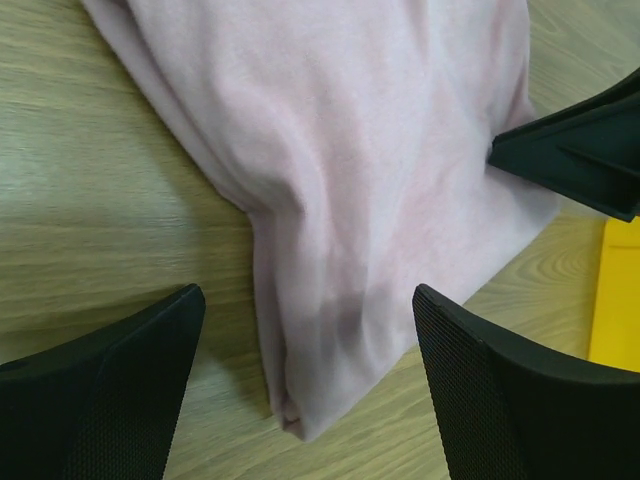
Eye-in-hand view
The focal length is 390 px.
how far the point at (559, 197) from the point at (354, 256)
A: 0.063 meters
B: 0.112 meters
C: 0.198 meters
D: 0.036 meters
C
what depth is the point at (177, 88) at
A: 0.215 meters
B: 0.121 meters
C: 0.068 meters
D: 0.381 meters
B
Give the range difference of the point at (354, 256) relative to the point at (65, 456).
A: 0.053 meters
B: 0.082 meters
B
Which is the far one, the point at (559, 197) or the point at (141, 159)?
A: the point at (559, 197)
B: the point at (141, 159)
A
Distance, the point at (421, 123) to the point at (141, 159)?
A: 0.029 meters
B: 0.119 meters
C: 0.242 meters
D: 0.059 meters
B
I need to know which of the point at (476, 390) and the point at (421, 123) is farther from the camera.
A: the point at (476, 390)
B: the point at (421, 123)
B
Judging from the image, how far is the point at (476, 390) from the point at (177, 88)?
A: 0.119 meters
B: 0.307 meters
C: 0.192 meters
A
